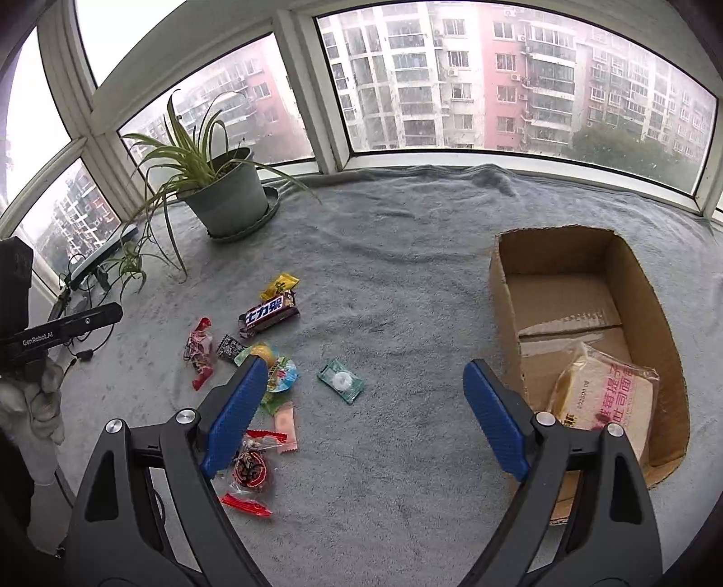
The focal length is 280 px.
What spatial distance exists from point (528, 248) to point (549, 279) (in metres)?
0.051

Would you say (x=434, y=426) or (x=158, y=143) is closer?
(x=434, y=426)

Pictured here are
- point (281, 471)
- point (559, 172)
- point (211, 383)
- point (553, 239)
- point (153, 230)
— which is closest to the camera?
point (281, 471)

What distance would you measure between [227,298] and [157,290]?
199 mm

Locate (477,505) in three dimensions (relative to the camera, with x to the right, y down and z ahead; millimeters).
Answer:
(92, 176, 156)

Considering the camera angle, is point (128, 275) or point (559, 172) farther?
point (128, 275)

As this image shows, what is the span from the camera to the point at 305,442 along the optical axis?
220 millimetres

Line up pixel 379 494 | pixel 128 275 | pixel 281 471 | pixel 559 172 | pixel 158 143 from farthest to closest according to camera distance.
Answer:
1. pixel 128 275
2. pixel 559 172
3. pixel 158 143
4. pixel 281 471
5. pixel 379 494

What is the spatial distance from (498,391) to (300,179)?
507mm

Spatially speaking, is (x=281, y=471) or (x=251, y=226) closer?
(x=281, y=471)

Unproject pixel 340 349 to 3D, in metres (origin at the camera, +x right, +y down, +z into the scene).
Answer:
(-0.023, 0.065, 0.277)

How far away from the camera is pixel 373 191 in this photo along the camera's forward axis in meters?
0.442

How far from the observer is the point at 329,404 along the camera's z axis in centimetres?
24.2

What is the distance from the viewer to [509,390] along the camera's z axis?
81 mm

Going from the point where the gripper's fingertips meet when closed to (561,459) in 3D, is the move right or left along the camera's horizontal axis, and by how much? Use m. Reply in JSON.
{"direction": "right", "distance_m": 0.051}

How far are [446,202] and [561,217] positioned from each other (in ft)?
0.599

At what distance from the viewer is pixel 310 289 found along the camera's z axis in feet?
1.101

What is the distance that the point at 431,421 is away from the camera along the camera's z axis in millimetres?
213

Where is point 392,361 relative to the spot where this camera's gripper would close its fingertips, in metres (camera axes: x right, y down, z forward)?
(0.026, 0.036, 0.127)

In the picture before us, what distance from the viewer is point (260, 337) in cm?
30.4

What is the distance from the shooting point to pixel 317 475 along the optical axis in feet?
0.653

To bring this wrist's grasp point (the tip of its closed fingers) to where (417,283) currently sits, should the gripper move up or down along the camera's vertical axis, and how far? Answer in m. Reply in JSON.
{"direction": "up", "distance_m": 0.039}

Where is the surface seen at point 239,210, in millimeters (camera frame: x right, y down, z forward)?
(-200, -122, 411)

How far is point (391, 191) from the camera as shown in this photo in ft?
1.419

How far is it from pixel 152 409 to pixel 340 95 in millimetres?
571

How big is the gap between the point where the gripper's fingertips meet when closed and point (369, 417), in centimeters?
12.7

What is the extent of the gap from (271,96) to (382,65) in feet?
0.716
